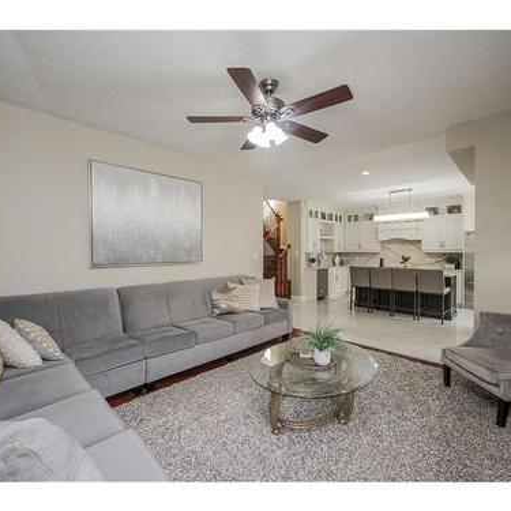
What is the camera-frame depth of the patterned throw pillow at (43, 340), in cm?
192.4
